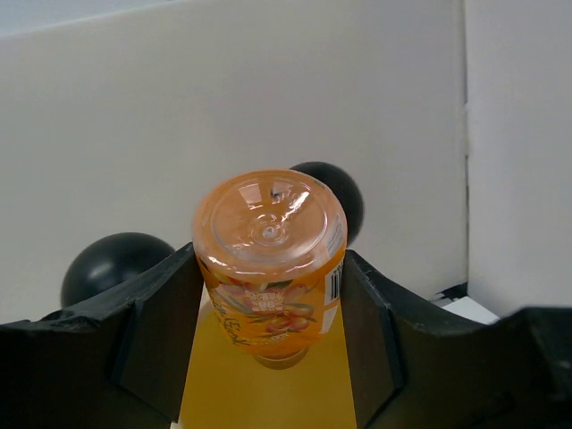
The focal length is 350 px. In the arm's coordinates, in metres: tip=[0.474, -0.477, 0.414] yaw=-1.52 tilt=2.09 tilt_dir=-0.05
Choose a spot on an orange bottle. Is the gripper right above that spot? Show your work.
Orange bottle: at (271, 228)
Where the gripper would land: (271, 257)
Error right in the image ≈ 0.005 m
Error up in the image ≈ -0.019 m (measured parallel to the ground, though from here the point appears above the landing spot)
Image right, in the arm's axes = (cos(yaw), sin(yaw)) = (cos(-1.52), sin(-1.52)) = (0.051, -0.999)
Image up, in the arm's axes = (-sin(yaw), cos(yaw)) = (0.999, 0.051)
Move = error right · image right + error up · image up = 0.005 · (0.051, -0.999) + (-0.019) · (0.999, 0.051) = (-0.019, -0.006) m
Target = tip + move = (0.474, -0.477) + (-0.019, -0.006) = (0.455, -0.483) m
Distance to move = √((-0.019)² + (-0.006)²) = 0.01992 m
Lined up (within 0.02 m)? 0.01992 < 0.02, so yes
